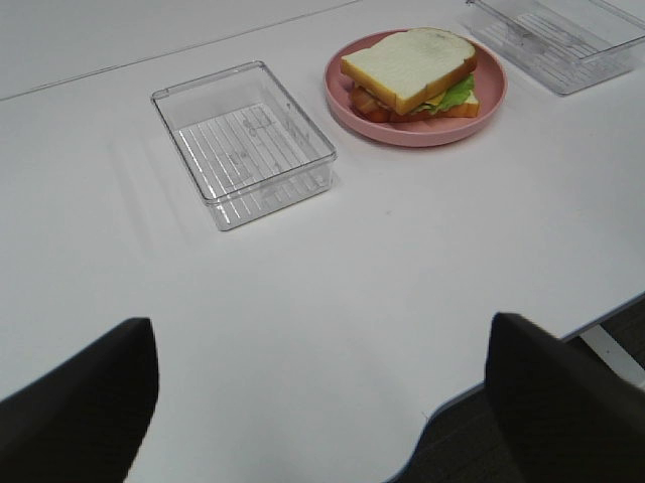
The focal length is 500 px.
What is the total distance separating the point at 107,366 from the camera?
3.70 inches

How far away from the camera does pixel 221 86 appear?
0.569 meters

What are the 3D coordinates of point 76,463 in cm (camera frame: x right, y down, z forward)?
(-4.0, 4.0, 8.3)

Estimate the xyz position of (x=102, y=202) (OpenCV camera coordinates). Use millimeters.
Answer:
(-220, -17, 505)

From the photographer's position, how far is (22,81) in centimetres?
65.8

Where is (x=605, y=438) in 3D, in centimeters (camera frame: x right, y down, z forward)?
(4.3, 3.3, 7.6)

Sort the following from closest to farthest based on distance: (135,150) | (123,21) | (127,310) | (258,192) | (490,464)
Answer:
(127,310) < (258,192) < (135,150) < (123,21) < (490,464)

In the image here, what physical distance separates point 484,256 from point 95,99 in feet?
1.634

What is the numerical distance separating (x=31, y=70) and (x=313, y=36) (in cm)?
38.3

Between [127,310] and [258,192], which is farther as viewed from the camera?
[258,192]

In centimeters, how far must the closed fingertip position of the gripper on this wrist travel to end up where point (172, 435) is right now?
27.9

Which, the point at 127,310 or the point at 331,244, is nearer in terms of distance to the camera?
the point at 127,310

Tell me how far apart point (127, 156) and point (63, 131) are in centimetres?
9.9

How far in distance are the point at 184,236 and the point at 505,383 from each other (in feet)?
1.305

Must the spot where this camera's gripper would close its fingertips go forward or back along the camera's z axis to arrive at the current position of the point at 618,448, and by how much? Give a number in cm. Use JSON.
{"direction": "back", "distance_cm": 4.8}

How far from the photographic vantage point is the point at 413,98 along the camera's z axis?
510 millimetres

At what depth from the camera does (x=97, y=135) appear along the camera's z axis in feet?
1.892

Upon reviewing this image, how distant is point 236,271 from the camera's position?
441mm

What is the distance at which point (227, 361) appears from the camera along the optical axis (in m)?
0.385

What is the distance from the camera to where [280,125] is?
574 mm

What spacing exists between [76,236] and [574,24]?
637mm

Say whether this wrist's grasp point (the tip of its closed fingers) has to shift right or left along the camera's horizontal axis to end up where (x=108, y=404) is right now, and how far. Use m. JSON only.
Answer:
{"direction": "left", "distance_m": 0.040}

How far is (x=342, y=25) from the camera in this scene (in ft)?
2.350

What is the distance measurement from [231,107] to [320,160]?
0.186 metres

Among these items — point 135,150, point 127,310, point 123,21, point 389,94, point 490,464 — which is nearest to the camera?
point 127,310

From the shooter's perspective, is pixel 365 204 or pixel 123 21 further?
pixel 123 21

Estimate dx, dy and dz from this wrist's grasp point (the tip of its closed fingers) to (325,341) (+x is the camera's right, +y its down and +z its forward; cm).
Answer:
(0.4, 6.5, 27.1)
